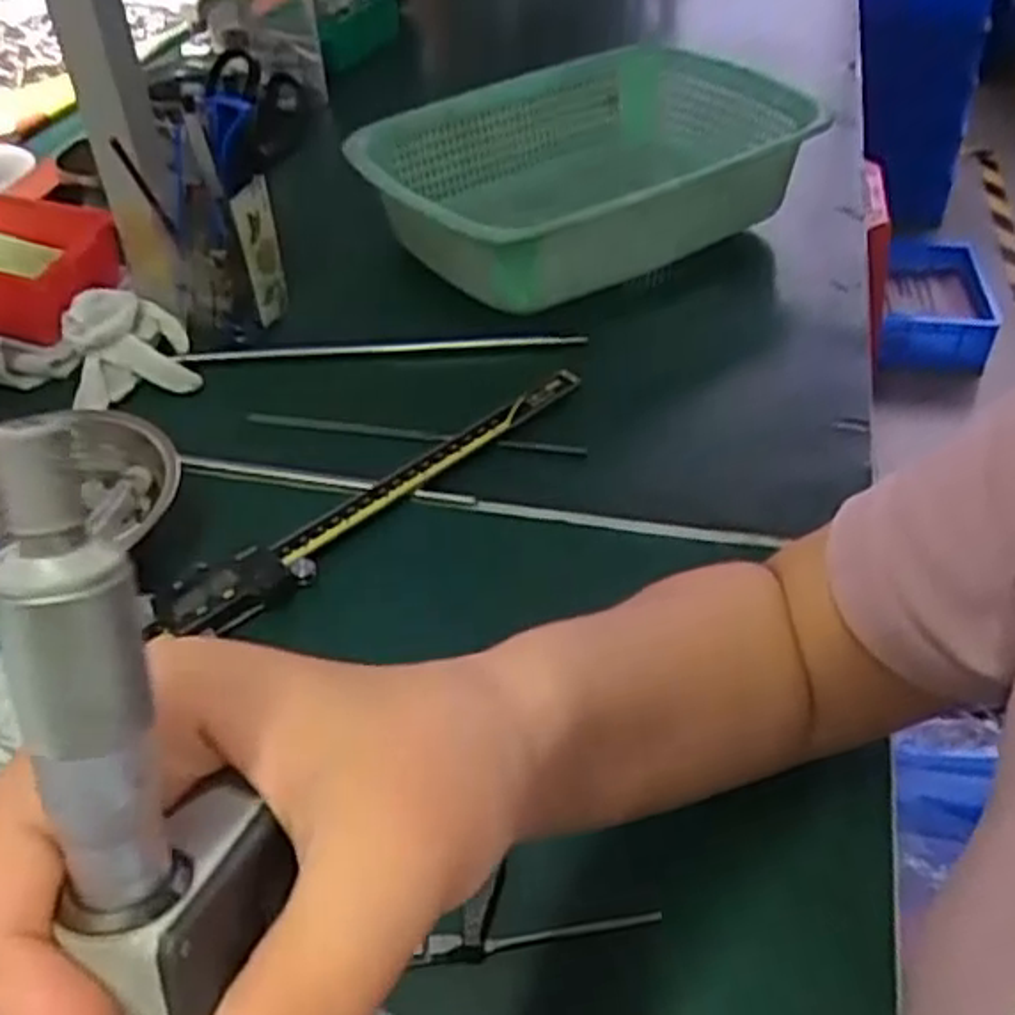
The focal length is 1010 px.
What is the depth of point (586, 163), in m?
0.688
